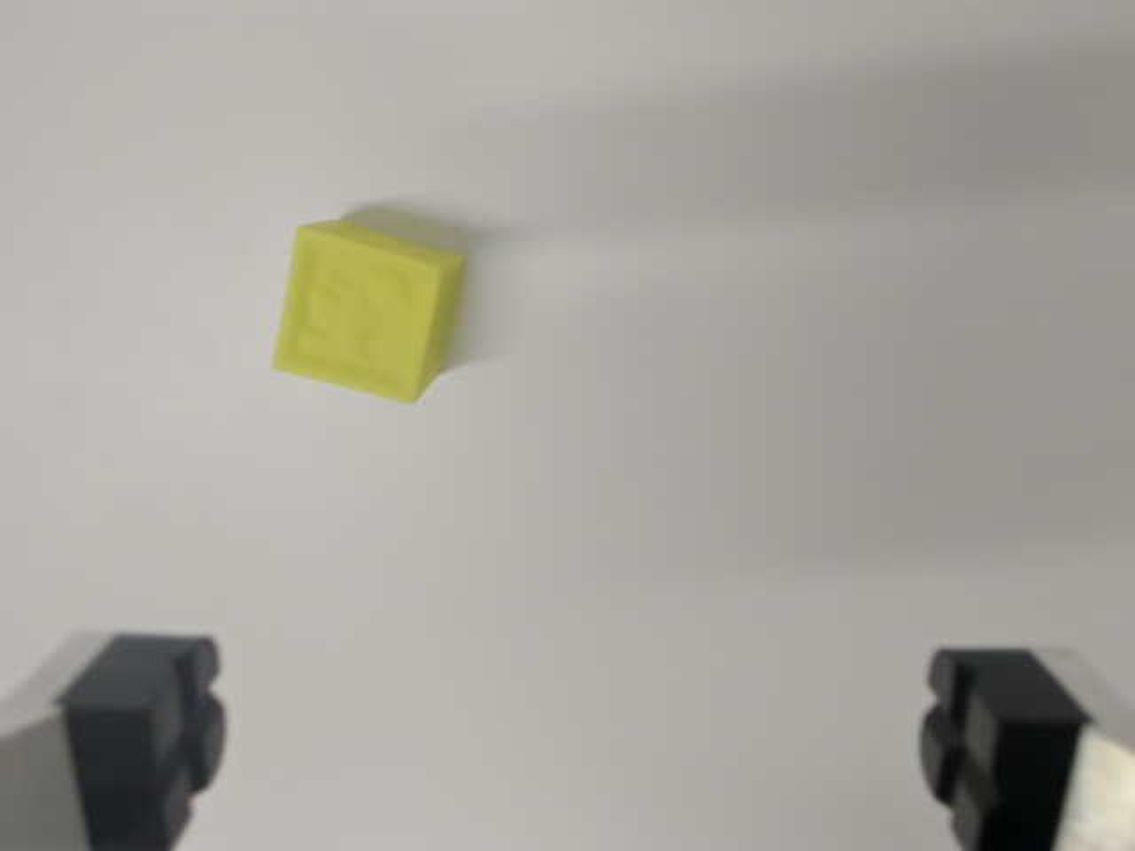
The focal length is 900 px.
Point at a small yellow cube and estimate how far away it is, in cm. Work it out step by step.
Location: (373, 296)
Endpoints: (349, 386), (385, 234)
Apparent size = sqrt((385 - 349)**2 + (386 - 234)**2) = 156 px
Real size ~ 6.3 cm
Depth = focal length * real size / apparent size = 900 * 6.3 / 156 = 36.3 cm
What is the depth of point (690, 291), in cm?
38.0
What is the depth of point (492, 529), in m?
0.41
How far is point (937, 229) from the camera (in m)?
0.37
